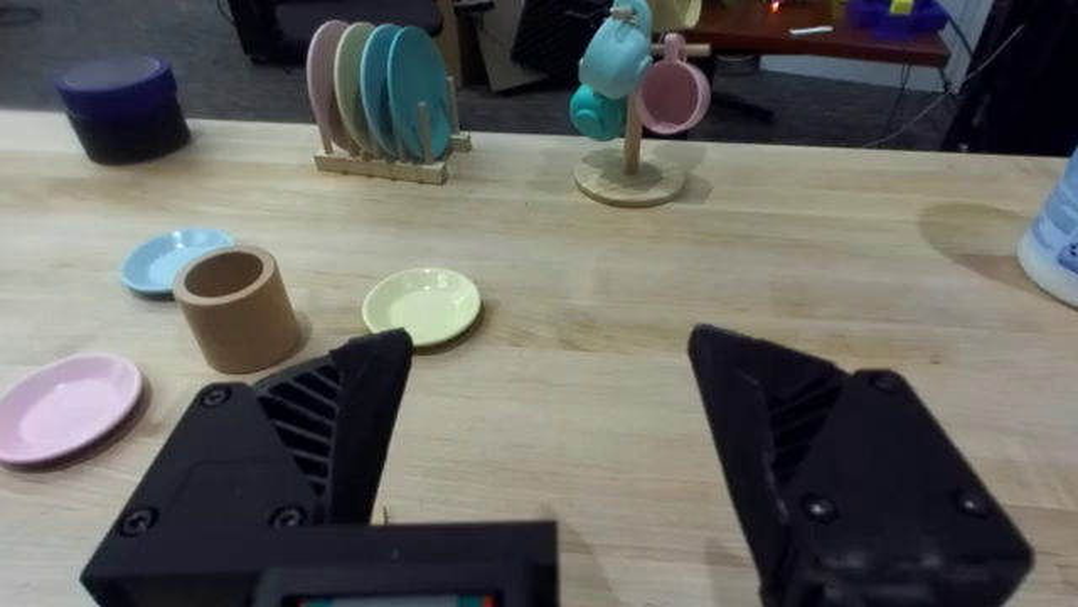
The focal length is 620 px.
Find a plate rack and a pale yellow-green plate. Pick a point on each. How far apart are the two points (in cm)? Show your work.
Plate rack: at (384, 169), depth ≈ 56.7 cm
Pale yellow-green plate: at (421, 304), depth ≈ 43.1 cm
Gap in the image plane ≈ 13.7 cm
Depth gap = 56.7 - 43.1 = 13.6 cm
Total distance = √(gap in the image plane² + depth gap²) = √(13.7² + 13.6²) = 19.3 cm
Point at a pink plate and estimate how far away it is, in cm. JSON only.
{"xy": [63, 407], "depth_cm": 35.7}
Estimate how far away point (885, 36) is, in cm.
120.2
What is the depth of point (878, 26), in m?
1.224
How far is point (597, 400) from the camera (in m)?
0.369
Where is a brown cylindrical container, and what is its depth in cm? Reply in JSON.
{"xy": [236, 307], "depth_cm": 35.4}
